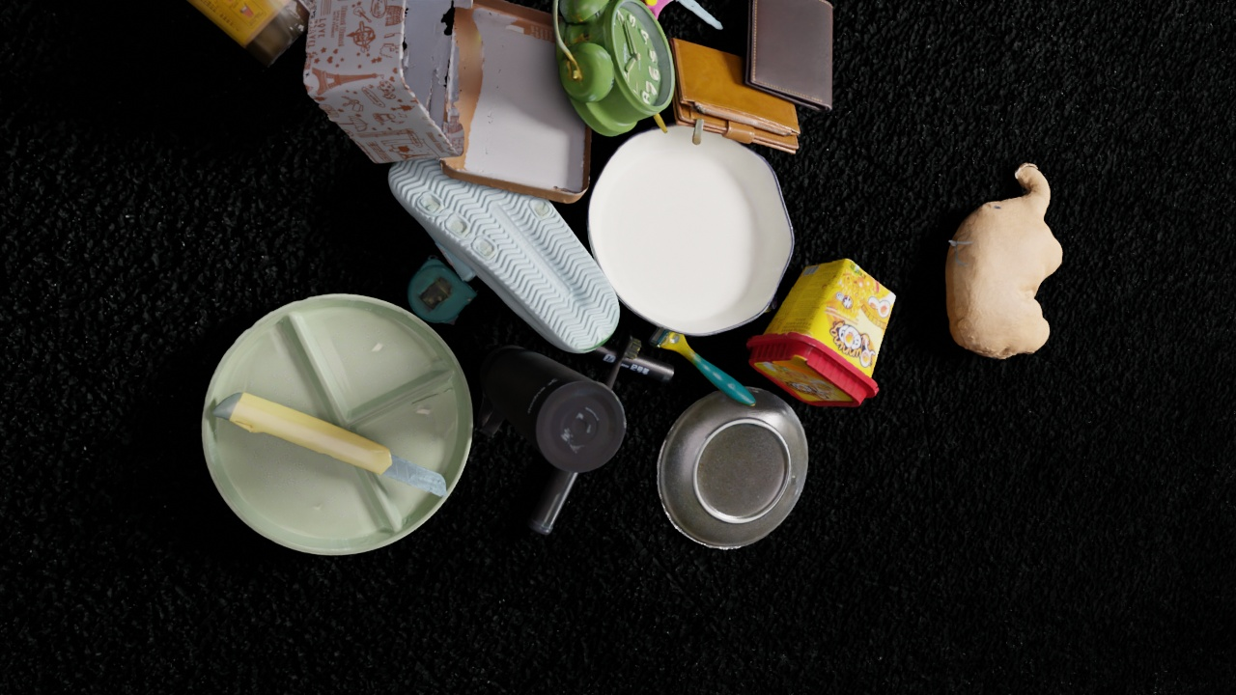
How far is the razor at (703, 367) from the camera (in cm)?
90.7
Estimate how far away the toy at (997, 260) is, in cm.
98.8
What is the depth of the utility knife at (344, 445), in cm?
76.3
